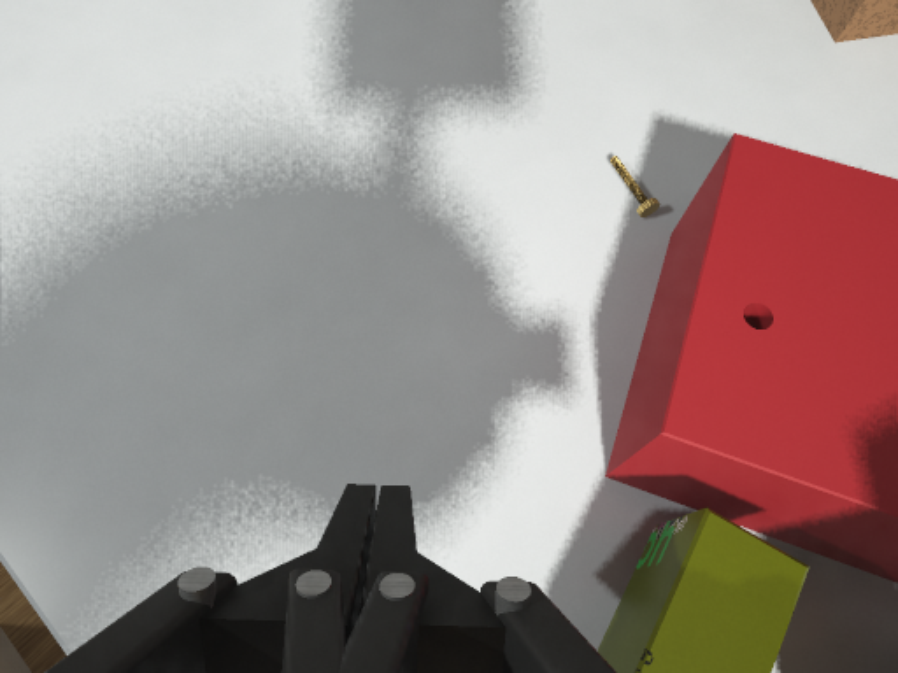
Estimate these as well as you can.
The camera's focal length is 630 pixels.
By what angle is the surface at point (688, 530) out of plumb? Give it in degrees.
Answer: ~1°
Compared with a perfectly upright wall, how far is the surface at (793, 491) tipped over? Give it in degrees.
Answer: ~0°
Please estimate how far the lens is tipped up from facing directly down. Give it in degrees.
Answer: ~23°
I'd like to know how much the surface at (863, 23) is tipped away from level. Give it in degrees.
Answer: ~90°
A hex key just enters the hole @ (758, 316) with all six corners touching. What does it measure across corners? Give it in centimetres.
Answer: ~0.7 cm
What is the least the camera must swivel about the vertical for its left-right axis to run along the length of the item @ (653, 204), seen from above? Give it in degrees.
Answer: ~64°
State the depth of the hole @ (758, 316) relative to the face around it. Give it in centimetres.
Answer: ~0.7 cm
